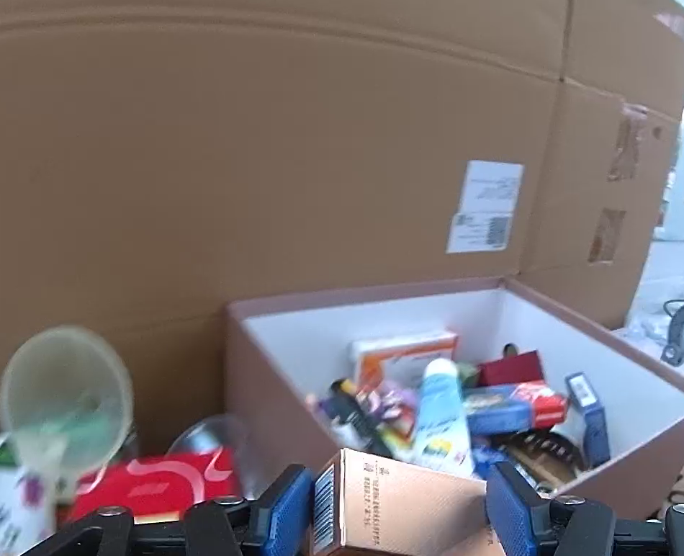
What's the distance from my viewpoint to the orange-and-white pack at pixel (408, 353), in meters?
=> It's about 0.495 m away.
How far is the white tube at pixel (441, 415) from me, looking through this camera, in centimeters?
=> Its depth is about 38.0 cm.
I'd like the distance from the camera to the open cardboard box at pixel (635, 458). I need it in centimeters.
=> I'd estimate 27.6 cm.
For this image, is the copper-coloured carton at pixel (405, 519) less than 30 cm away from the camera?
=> yep
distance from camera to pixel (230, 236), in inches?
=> The depth is 15.4 in.
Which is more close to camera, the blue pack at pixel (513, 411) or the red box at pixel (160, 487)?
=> the red box
